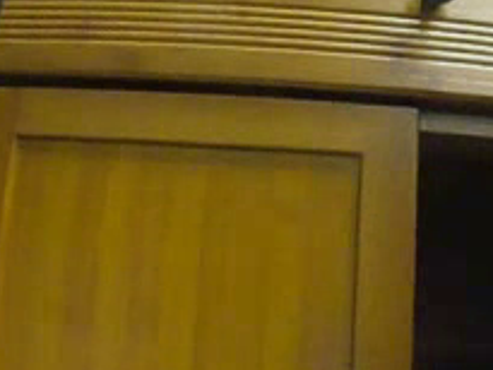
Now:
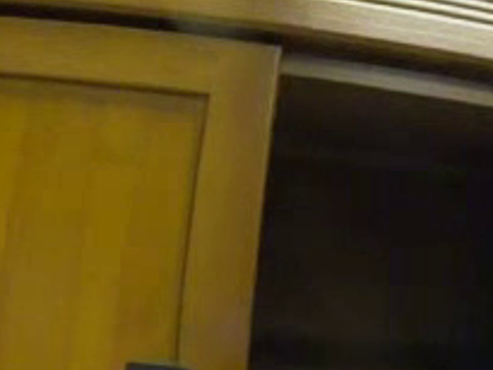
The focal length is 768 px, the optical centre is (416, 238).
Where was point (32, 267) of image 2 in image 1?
[224, 308]
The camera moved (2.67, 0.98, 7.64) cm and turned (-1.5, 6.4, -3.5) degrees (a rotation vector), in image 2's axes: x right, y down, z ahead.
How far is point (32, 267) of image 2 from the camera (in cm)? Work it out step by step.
In image 1: (224, 308)
Lens distortion: too large to triangulate
Estimated depth ≈ 34.1 cm
